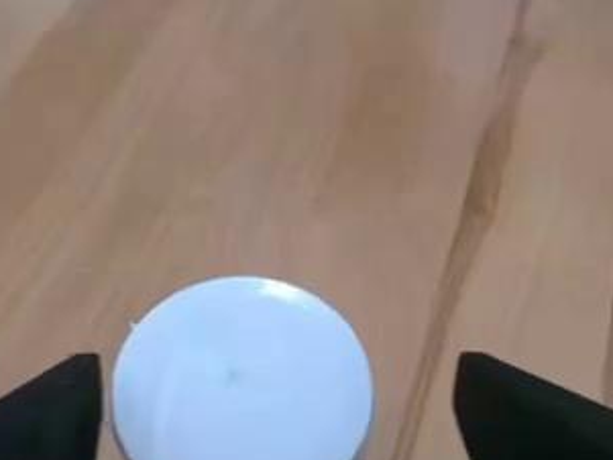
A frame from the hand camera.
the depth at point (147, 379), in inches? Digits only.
3.7
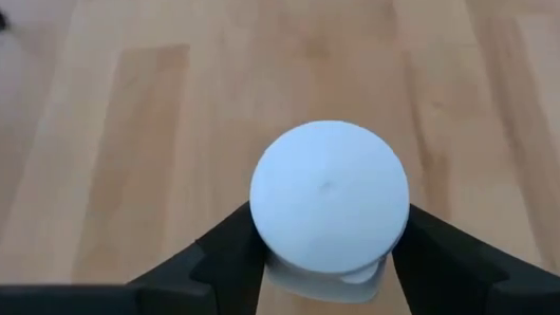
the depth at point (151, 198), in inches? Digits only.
7.6
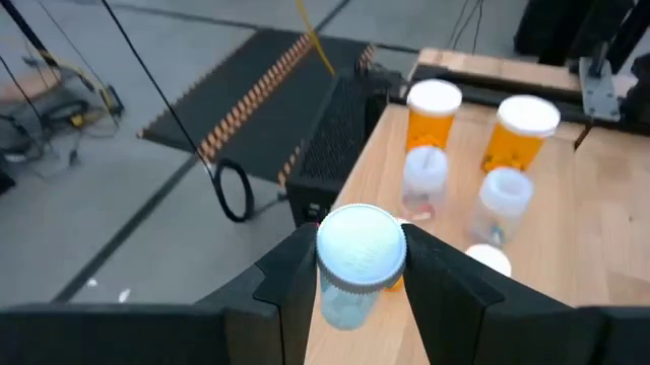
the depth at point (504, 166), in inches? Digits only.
11.7
